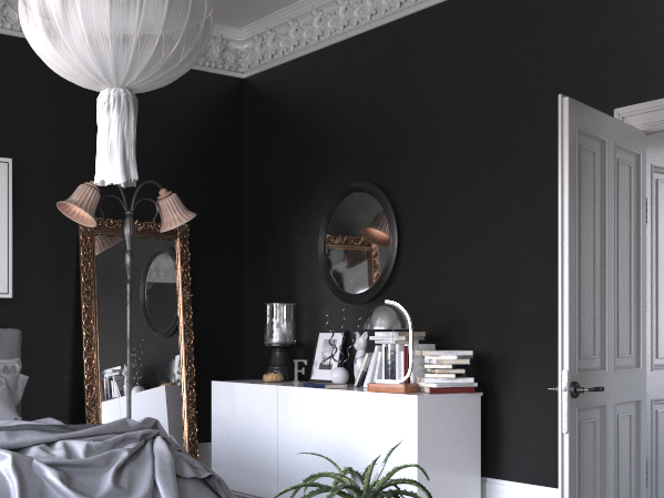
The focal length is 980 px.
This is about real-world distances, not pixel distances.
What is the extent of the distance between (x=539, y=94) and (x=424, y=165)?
106 cm

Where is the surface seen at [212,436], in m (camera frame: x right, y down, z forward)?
(-0.96, 1.50, 7.74)

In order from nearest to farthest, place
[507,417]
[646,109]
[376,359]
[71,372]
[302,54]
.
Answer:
[646,109] < [507,417] < [376,359] < [71,372] < [302,54]

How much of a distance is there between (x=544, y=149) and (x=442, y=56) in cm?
117

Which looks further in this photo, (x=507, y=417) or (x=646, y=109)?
(x=507, y=417)

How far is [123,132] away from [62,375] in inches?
161

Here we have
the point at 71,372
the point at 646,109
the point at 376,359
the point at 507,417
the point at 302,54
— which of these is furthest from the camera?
the point at 302,54

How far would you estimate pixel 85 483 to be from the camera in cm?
477

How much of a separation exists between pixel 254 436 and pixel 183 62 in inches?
154

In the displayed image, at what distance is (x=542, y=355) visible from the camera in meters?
6.02

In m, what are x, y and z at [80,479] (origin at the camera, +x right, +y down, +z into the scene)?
(-1.25, 1.14, 4.77)

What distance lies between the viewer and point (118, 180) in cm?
393

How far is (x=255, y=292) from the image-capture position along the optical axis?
336 inches

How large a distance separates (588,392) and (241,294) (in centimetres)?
439

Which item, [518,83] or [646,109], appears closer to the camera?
[646,109]

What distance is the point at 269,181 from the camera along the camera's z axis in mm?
8448

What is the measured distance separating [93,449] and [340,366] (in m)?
2.45

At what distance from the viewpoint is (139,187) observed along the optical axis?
7373 millimetres

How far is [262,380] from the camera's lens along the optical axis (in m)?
7.82

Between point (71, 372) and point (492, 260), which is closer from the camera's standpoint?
point (492, 260)

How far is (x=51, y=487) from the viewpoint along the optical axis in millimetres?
4657

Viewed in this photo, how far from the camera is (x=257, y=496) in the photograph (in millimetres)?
7216

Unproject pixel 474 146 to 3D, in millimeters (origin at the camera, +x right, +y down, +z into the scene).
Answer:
(938, -664, 6580)
